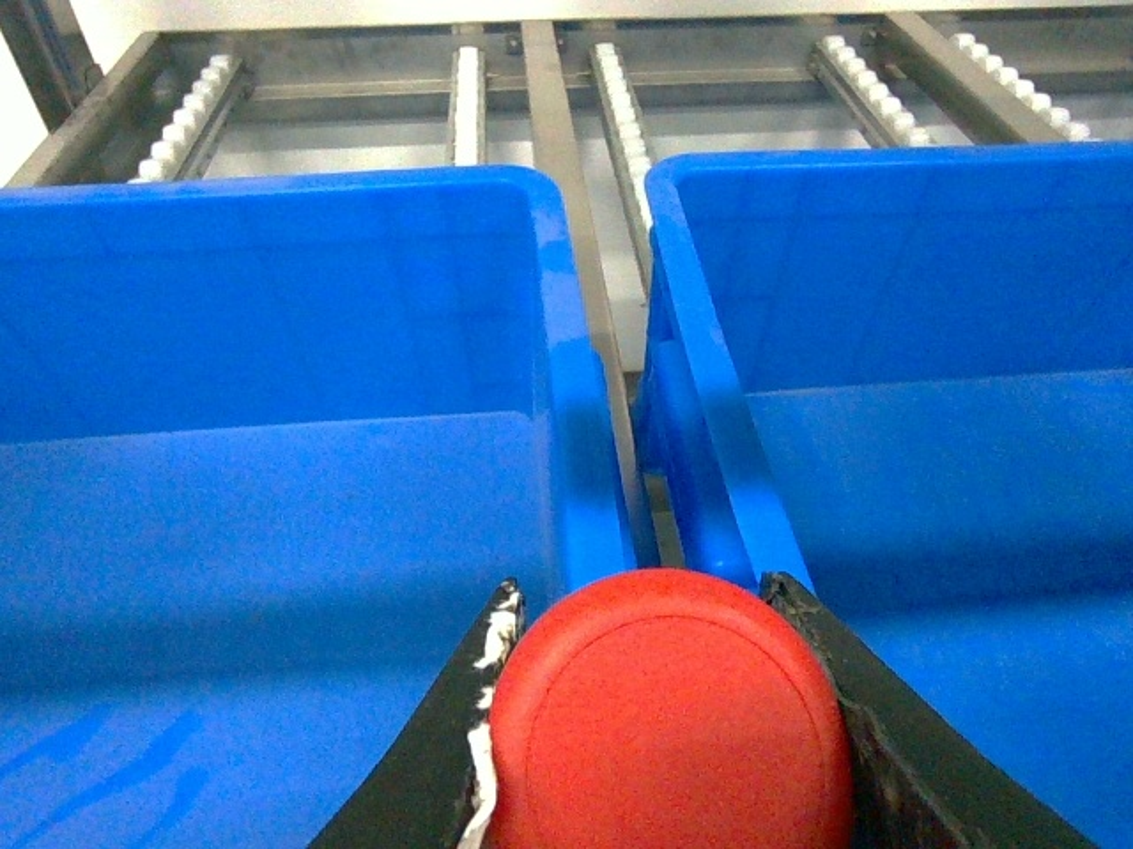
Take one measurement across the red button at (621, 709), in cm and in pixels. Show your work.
Actual size ≈ 3.3 cm
Edge pixels: (494, 709), (838, 709)
Size in the image = 838 - 494 = 344 px
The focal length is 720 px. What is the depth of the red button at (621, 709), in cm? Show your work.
Depth = focal length · actual size / size in the image = 720 · 3.3 / 344 = 6.9 cm
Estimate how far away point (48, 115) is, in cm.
70.1
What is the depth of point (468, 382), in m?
0.413
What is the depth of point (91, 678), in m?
0.337
